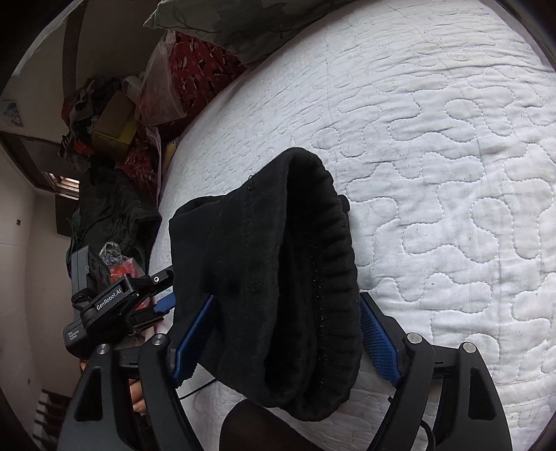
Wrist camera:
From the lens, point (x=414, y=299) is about 0.091 meters away.
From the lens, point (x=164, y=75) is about 0.421 meters away.
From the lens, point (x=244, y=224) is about 0.090 meters away.
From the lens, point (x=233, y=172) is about 0.225 meters away.
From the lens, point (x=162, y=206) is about 0.544 meters away.
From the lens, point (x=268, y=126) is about 0.193 meters away.
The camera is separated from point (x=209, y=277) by 0.112 meters.
